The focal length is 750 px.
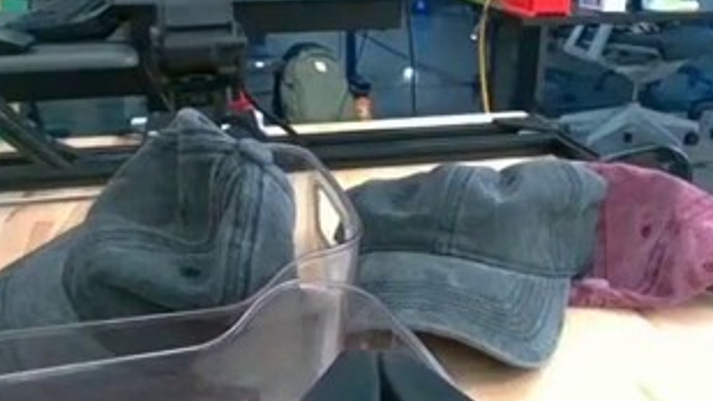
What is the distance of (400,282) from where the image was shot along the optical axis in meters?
0.42

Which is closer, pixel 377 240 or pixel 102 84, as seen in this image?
pixel 377 240

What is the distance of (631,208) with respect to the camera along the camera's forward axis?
53.1 centimetres

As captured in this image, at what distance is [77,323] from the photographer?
12.58 inches

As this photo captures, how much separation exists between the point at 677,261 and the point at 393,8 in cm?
72.0

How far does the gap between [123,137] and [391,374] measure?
0.84 m

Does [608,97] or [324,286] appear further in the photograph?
[608,97]

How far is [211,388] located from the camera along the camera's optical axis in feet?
1.03

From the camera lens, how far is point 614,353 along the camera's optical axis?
436mm

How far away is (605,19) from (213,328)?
225.3 centimetres

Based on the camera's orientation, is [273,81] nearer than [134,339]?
No

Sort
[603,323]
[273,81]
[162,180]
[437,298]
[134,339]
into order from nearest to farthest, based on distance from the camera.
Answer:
1. [134,339]
2. [162,180]
3. [437,298]
4. [603,323]
5. [273,81]

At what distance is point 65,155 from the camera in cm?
73.2

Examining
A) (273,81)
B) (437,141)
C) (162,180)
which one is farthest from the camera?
(273,81)

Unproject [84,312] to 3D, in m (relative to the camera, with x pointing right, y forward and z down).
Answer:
(-0.120, 0.321, 0.049)

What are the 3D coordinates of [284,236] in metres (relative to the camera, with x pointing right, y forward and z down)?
(-0.031, 0.322, 0.016)

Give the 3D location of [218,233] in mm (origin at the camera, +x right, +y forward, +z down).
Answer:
(-60, 319, 15)

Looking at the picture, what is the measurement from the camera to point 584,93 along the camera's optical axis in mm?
3782

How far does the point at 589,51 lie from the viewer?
3617mm

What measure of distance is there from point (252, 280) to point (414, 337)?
4.90 inches

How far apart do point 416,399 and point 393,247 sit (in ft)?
1.25

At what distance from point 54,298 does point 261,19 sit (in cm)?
80.7

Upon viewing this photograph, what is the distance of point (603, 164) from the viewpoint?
1.818 feet
